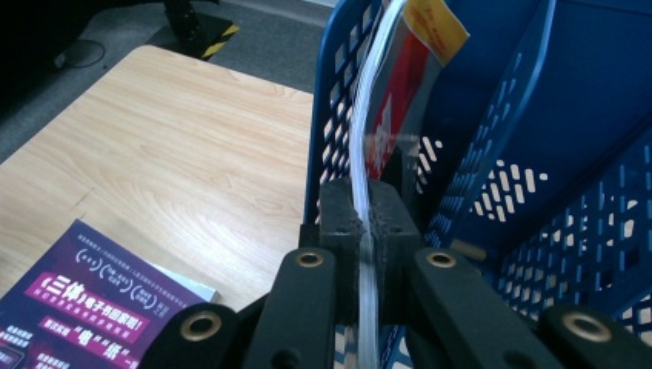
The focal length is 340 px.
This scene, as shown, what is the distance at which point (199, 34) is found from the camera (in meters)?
1.55

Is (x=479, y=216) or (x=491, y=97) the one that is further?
(x=479, y=216)

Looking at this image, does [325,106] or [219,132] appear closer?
[325,106]

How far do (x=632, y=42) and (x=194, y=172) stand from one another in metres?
0.42

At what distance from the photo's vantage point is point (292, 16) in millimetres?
1616

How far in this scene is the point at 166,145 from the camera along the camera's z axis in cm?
46.2

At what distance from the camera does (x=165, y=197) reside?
0.42 meters

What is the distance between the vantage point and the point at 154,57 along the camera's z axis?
22.16 inches

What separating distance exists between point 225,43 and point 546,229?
1577 millimetres

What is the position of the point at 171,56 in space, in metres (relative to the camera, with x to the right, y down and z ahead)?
(-0.260, -0.217, 0.563)

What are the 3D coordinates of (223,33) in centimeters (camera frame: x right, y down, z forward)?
(-47.6, -71.4, 156.8)

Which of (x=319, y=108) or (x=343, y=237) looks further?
(x=319, y=108)

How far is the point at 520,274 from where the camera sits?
288mm

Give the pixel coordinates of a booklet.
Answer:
(372, 116)

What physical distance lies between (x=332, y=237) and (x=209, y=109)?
1.519 feet

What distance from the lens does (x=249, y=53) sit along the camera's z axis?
1492 millimetres

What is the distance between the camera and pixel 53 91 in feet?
4.64

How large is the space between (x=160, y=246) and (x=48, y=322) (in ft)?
0.38
